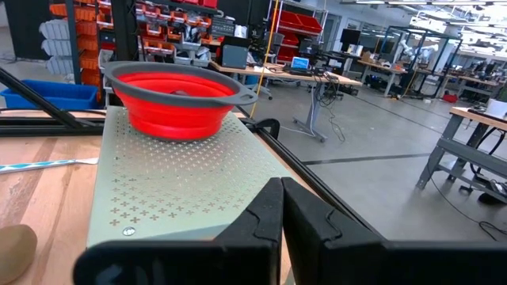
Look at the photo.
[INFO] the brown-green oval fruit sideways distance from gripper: 12 inches to the left
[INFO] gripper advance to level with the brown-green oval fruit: 6 inches
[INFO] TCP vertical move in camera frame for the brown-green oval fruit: down
